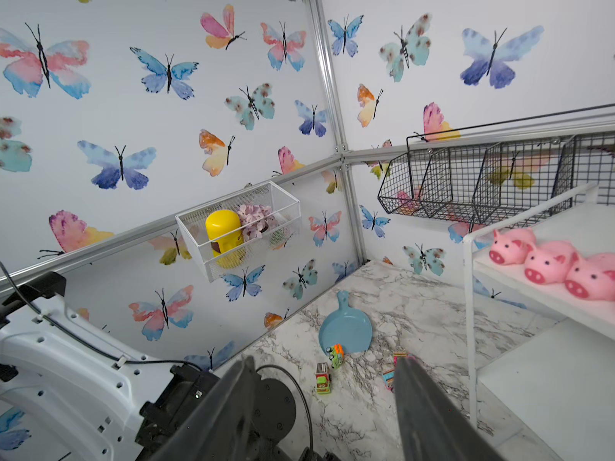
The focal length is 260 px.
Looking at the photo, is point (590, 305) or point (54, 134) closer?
point (590, 305)

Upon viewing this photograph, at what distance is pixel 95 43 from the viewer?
56.1cm

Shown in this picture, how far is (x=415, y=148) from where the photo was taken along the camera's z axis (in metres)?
0.665

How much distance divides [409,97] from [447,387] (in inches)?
25.05

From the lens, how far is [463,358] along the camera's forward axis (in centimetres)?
54.7

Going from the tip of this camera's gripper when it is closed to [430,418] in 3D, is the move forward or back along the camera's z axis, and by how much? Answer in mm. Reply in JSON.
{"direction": "back", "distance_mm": 23}

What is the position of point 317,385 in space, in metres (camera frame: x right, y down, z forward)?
(0.023, 0.317, 0.565)

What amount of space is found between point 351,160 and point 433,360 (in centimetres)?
60.6

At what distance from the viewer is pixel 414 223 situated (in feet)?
2.593

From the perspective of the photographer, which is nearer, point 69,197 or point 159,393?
point 159,393

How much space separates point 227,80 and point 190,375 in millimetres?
678

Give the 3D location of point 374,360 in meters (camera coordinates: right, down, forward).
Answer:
(0.160, 0.286, 0.604)

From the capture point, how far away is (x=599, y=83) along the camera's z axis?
0.399 metres

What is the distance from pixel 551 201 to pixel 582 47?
30.3 centimetres

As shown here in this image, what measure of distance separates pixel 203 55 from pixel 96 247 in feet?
1.643

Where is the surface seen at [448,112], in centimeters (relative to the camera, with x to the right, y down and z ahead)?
(33.7, -26.2, 59.8)

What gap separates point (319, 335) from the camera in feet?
2.279

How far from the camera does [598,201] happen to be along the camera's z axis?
0.437 meters

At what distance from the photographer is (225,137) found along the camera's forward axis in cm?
72.9

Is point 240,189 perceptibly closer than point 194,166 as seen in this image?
No

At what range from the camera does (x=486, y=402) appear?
1.516 feet

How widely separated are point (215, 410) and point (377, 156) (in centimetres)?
80.3

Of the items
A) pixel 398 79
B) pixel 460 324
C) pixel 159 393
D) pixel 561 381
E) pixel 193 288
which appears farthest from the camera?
pixel 193 288

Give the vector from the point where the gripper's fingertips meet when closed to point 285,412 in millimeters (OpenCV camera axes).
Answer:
(-27, 127, 176)

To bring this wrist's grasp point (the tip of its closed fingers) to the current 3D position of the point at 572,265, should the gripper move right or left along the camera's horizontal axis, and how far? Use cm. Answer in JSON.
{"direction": "right", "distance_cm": 21.9}

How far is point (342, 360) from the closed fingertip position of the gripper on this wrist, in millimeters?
581

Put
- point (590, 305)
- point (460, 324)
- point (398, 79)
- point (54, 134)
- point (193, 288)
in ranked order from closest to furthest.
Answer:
point (590, 305), point (54, 134), point (460, 324), point (398, 79), point (193, 288)
